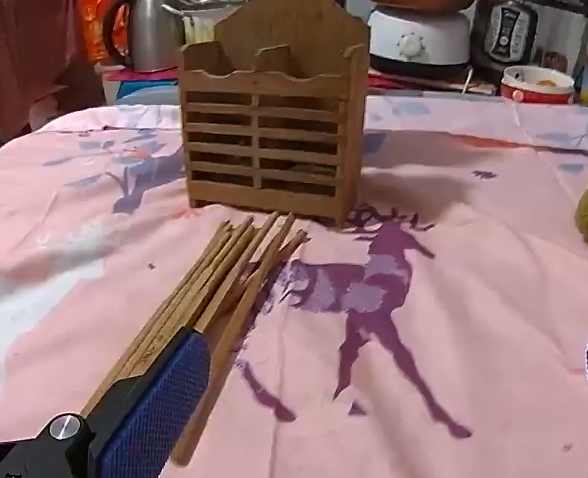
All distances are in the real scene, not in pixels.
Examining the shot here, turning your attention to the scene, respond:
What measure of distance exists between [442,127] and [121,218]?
15.34 inches

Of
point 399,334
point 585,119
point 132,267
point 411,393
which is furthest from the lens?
point 585,119

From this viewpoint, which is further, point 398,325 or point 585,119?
point 585,119

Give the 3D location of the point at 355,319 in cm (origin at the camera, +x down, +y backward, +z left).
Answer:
(4.6, -26.0, -3.4)

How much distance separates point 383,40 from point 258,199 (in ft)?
1.977

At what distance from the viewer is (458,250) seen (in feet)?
1.016

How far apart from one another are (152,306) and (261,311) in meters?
0.071

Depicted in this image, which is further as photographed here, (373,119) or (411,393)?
(373,119)

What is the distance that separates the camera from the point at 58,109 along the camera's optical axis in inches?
76.55

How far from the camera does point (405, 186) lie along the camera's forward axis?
40.9cm

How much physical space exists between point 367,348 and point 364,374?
19 mm

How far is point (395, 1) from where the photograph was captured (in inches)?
30.25

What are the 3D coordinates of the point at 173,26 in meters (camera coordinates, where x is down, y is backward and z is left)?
(-0.482, -0.979, 0.305)

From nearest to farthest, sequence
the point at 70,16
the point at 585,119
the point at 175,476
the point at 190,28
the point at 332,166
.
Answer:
the point at 175,476
the point at 332,166
the point at 585,119
the point at 190,28
the point at 70,16

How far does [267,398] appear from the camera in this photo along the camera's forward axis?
216mm

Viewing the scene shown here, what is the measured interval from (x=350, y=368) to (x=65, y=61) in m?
2.174

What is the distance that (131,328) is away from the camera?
10.35 inches

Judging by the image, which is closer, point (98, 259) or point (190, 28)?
point (98, 259)

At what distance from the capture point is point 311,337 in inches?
9.84

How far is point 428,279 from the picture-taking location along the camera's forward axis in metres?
0.285

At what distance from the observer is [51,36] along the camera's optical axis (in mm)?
1721

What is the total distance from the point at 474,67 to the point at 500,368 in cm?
80.5

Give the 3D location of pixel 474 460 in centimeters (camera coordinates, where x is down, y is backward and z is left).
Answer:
(9.9, -17.2, -7.3)
